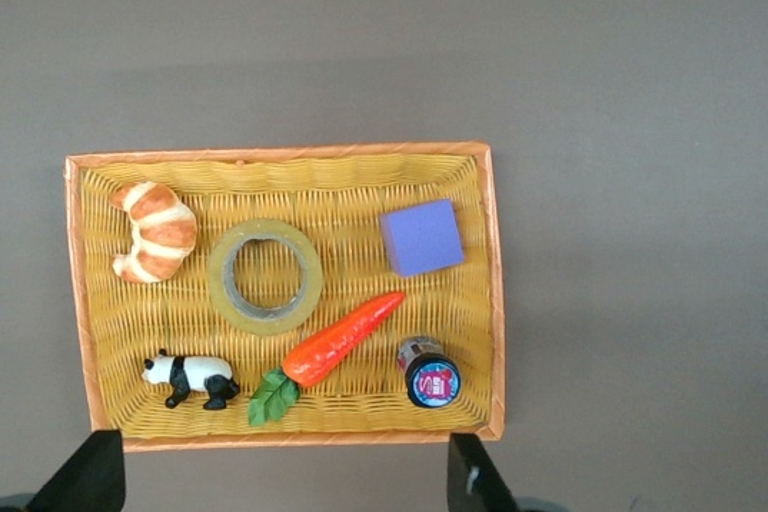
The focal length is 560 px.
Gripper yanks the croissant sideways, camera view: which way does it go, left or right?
right
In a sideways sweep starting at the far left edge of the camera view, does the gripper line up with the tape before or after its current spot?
before
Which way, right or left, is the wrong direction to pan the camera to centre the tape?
right
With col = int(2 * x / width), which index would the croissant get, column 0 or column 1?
column 0
